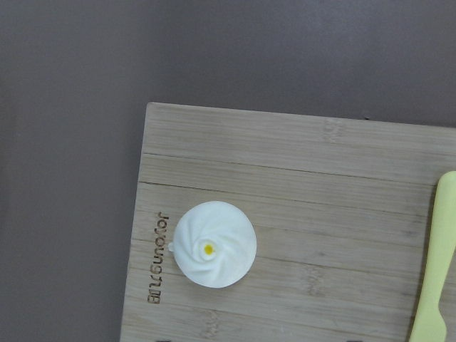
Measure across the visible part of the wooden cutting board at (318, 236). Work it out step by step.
Physical size ≈ 21.8 cm
Opposite edges: (134, 221), (425, 246)
Apparent size = √((425 − 134)² + (246 − 221)²) = 292 px
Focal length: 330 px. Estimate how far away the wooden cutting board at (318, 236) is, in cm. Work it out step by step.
Depth = focal length × physical size ÷ apparent size = 330 × 21.8 ÷ 292 = 24.6 cm
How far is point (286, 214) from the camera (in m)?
0.25
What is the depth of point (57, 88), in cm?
28.6
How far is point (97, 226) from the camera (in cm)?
27.8
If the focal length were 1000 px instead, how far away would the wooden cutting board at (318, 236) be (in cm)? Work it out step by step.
Depth = focal length × physical size ÷ apparent size = 1000 × 21.8 ÷ 292 = 74.7 cm
